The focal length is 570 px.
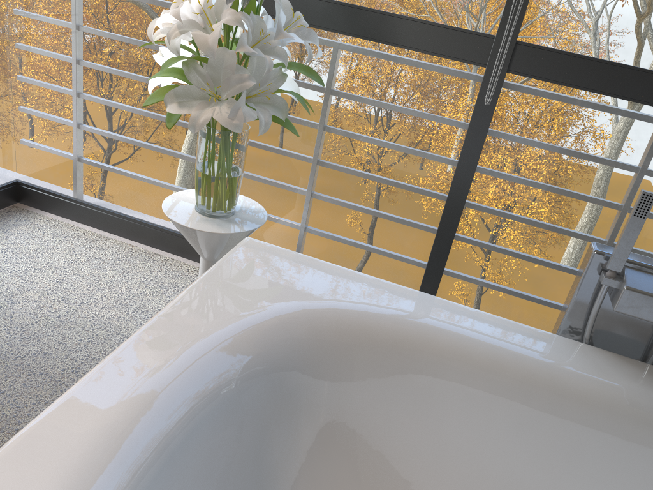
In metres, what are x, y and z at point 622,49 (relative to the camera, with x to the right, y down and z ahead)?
(1.60, -1.03, 3.06)

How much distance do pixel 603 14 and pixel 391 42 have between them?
1.93 metres

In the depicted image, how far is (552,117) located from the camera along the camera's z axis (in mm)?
30726

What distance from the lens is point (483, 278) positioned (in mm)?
35910

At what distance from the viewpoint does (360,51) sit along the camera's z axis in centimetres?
515

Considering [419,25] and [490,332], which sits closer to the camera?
[490,332]

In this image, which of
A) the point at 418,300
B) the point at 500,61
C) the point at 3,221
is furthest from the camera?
the point at 3,221

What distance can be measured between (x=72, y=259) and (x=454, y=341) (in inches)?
61.4

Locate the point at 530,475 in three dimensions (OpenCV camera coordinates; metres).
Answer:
(0.44, 0.51, 1.21)

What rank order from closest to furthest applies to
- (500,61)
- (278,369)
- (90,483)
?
(90,483) < (278,369) < (500,61)

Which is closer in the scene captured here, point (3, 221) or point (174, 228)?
point (3, 221)

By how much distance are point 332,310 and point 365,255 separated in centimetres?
6068

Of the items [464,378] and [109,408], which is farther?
[464,378]

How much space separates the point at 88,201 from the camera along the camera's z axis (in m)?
6.60

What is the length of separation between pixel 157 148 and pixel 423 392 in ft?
18.2

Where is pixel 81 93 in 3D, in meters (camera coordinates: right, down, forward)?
(-2.76, -1.64, 6.37)

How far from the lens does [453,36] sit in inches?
67.5

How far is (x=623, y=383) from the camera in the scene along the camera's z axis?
121cm

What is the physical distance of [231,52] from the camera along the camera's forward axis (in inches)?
53.1

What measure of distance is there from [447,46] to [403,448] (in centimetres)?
117

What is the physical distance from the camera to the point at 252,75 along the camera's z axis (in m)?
1.44

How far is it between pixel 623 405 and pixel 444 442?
379 mm

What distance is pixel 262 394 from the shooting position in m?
1.13
